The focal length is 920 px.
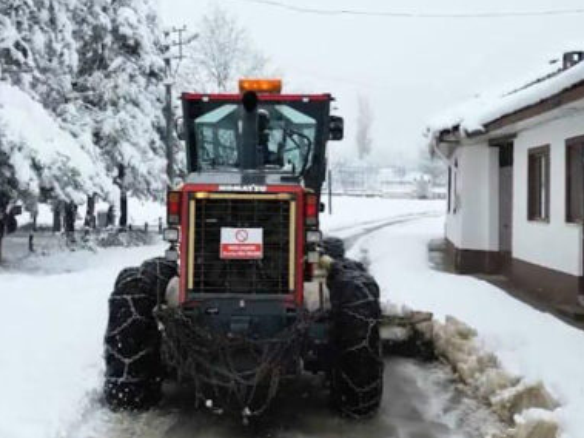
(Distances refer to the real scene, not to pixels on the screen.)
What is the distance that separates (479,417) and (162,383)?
2.85 metres

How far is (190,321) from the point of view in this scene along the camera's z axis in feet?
23.5

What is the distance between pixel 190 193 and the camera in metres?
7.34

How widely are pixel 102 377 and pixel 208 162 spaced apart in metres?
2.22

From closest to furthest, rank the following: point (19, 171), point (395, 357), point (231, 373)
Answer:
point (231, 373)
point (395, 357)
point (19, 171)

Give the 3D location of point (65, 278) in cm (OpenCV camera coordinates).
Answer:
(-479, 126, 1925)

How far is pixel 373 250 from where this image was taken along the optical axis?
24.4m

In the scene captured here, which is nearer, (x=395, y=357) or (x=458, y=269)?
(x=395, y=357)

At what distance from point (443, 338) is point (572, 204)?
493cm

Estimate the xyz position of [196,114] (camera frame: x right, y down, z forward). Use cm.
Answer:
(-89, -97, 848)

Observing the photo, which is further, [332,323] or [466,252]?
[466,252]

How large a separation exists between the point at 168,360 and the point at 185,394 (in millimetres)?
944

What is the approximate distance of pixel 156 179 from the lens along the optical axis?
30.8 meters

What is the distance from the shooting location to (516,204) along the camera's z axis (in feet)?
56.5

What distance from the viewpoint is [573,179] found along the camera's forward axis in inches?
553

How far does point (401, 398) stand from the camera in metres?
8.24

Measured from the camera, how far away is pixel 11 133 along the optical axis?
1917 cm

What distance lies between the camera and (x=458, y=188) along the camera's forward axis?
71.1 ft

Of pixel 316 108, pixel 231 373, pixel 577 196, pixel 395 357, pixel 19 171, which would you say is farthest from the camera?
pixel 19 171

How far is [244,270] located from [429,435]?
1.89 metres

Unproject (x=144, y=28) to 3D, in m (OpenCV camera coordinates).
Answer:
(-5.04, -6.48, 30.84)

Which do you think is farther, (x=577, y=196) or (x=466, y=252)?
(x=466, y=252)

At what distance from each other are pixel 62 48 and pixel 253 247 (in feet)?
59.5
